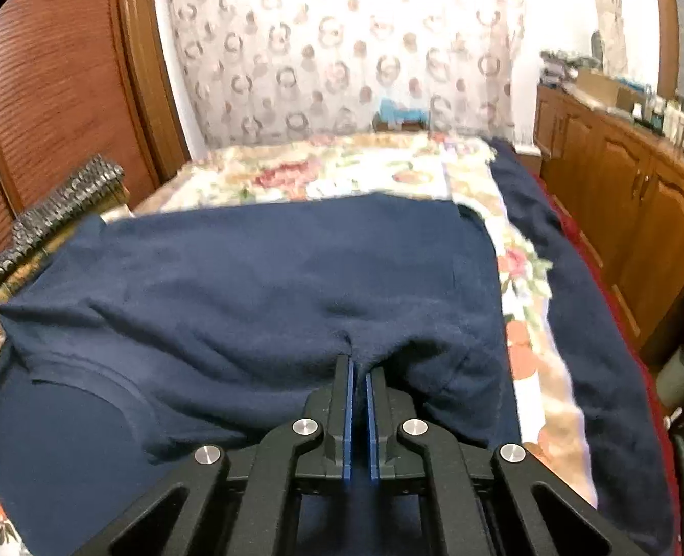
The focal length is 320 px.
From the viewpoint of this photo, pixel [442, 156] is 109 centimetres away.
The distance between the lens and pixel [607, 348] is 45 centimetres.
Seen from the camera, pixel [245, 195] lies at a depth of 103 centimetres.
